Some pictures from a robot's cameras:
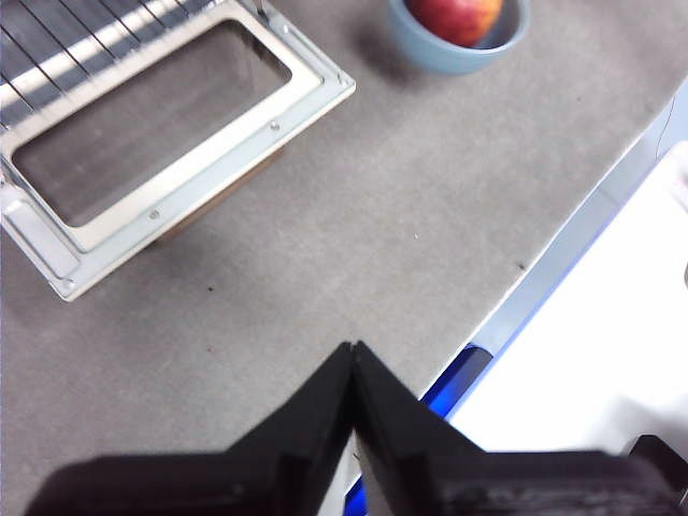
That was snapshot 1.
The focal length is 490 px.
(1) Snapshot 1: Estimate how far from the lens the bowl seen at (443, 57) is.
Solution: approx. 16.7 inches
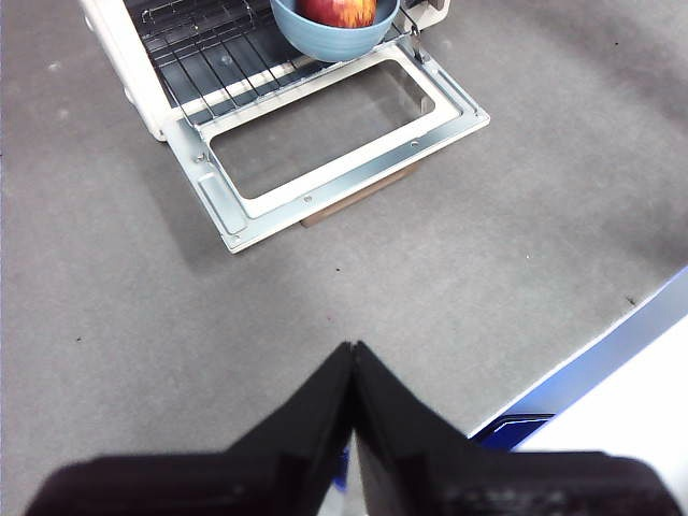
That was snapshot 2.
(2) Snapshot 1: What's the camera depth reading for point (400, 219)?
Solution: approx. 17.5 inches
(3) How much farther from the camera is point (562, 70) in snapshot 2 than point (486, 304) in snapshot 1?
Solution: 6.0 inches
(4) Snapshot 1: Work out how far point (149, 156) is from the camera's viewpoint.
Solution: approx. 17.1 inches
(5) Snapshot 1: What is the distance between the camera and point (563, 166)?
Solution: approx. 19.1 inches
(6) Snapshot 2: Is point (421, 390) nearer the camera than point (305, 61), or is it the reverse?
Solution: point (421, 390)
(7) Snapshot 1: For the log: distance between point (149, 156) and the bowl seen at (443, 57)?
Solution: approx. 10.7 inches
